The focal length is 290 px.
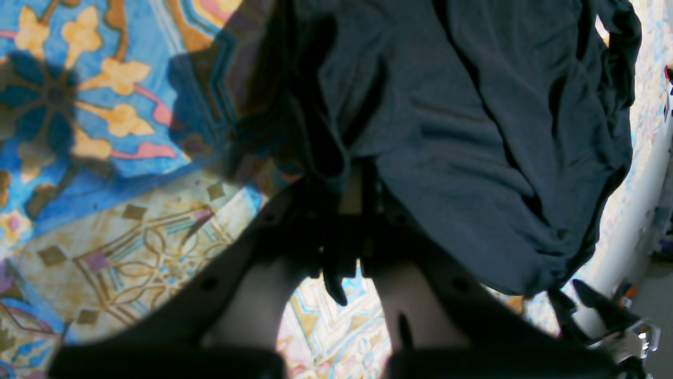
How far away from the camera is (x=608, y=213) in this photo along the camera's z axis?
1.942ft

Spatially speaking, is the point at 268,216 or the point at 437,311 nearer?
the point at 437,311

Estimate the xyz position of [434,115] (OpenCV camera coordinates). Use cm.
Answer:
(6.2, -5.2, 19.3)

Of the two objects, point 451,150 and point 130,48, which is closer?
point 130,48

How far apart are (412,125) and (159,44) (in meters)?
0.14

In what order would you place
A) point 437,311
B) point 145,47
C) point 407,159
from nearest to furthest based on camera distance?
1. point 437,311
2. point 145,47
3. point 407,159

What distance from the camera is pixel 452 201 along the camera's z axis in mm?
228

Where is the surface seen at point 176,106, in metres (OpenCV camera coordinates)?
(-0.072, -0.037, 0.123)

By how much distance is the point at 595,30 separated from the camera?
290mm

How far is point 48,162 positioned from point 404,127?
170 mm

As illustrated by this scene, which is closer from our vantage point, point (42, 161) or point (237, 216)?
point (42, 161)

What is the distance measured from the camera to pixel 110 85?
0.11 metres

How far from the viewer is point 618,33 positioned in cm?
33.9

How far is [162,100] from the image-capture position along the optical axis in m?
0.12

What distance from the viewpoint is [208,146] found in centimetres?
13.4

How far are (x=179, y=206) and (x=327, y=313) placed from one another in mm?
130

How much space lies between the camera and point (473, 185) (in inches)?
9.34

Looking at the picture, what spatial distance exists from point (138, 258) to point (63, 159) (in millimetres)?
50

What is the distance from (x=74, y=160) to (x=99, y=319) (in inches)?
2.87

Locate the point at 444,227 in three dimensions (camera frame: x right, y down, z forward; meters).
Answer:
(0.082, 0.028, 0.230)

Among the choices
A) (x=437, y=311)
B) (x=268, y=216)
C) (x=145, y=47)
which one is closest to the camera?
(x=437, y=311)

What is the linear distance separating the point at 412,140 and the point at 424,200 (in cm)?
4.8

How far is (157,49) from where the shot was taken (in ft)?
0.37
